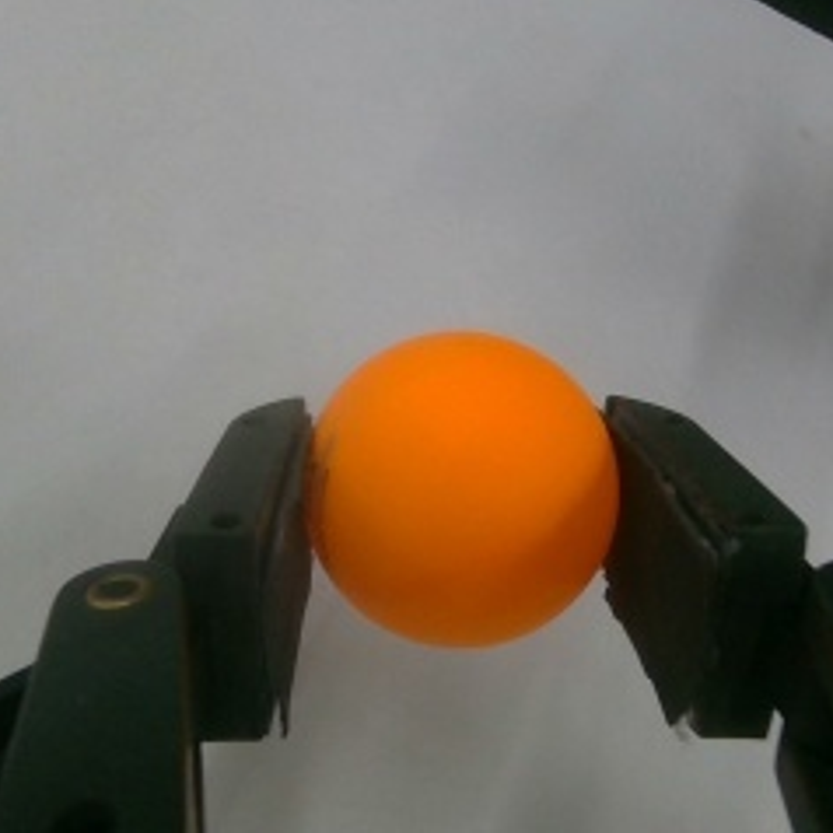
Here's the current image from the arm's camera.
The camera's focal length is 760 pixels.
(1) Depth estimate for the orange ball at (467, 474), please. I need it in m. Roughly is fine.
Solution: 0.07
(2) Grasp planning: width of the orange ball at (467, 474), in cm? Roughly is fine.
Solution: 3
